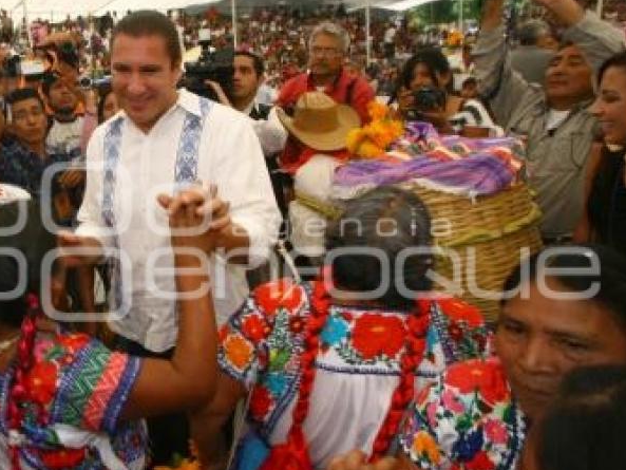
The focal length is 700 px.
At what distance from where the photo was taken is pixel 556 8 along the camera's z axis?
2.77 m

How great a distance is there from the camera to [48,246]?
125 cm

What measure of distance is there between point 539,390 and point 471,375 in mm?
117

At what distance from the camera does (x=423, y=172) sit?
2.02 m

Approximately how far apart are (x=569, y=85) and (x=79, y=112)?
8.62 feet

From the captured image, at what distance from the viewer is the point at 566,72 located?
284 centimetres

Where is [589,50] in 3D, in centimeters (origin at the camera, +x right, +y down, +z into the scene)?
(102, -69, 269)

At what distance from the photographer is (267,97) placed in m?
5.47

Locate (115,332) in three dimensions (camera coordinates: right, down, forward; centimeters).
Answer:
(-60, 29, 207)

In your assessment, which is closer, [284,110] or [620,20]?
[284,110]

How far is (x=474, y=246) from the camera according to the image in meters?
2.00

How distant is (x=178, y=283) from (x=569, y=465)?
79 cm

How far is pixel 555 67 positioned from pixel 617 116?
770 mm

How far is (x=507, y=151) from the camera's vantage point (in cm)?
208

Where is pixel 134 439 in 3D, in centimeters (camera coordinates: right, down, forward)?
(-38, 43, 144)

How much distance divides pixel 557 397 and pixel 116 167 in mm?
1520

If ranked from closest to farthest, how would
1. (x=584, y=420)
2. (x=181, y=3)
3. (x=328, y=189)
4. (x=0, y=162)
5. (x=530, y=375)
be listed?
(x=584, y=420), (x=530, y=375), (x=328, y=189), (x=0, y=162), (x=181, y=3)

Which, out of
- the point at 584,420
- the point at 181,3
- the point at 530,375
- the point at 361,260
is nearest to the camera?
the point at 584,420

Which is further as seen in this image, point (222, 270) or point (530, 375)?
point (222, 270)

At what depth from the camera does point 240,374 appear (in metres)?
1.45

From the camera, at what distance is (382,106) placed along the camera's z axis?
103 inches

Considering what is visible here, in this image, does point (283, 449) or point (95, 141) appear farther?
point (95, 141)

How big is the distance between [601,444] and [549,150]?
226 cm
